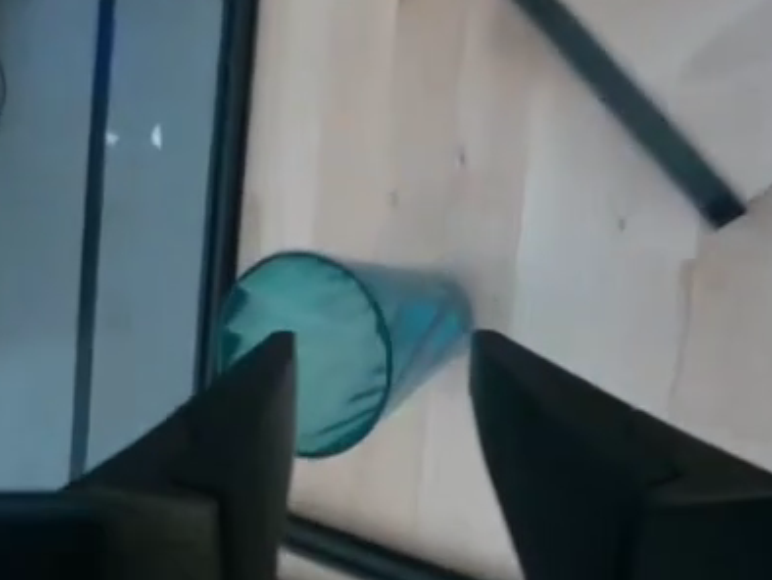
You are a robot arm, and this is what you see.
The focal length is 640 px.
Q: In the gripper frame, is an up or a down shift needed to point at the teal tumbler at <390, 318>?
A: down
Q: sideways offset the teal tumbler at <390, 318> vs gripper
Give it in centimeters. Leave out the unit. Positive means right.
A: 1.6
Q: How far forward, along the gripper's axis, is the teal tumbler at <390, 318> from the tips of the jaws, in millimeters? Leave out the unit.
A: 147
